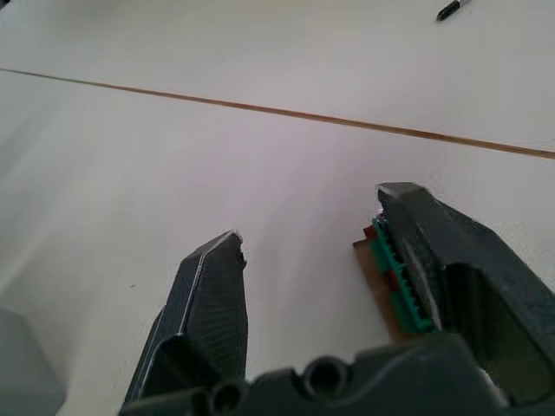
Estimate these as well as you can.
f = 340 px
From the lens, the surface at column 208, row 295 is about 73 millimetres away.
In this image, the depth of the surface at column 394, row 135 is roughly 147 millimetres.
The distance from the camera to the small green connector strip at column 392, row 282 comes out to 110 millimetres.
The direct distance between the surface at column 16, row 309 and the small green connector strip at column 392, row 282 works out to 196 millimetres.
